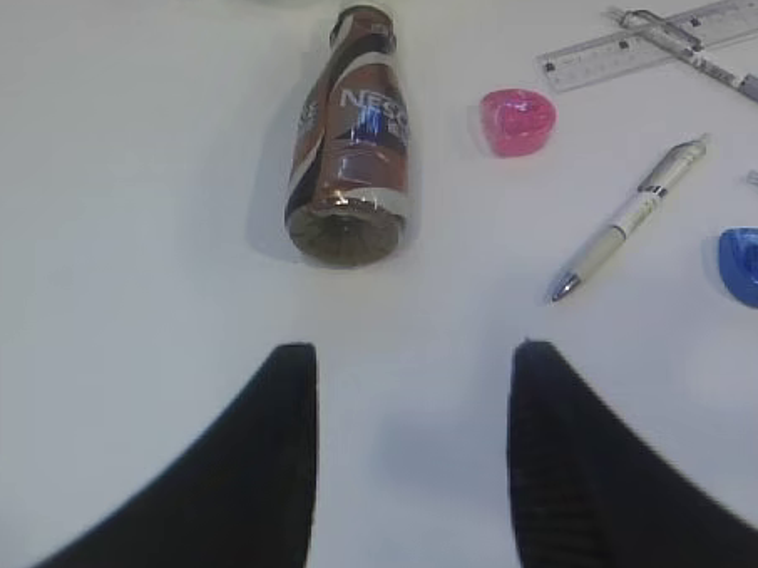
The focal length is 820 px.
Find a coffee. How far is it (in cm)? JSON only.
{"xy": [350, 136], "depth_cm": 39.0}
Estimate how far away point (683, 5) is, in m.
0.548
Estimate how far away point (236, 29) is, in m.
0.499
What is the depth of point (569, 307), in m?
0.413
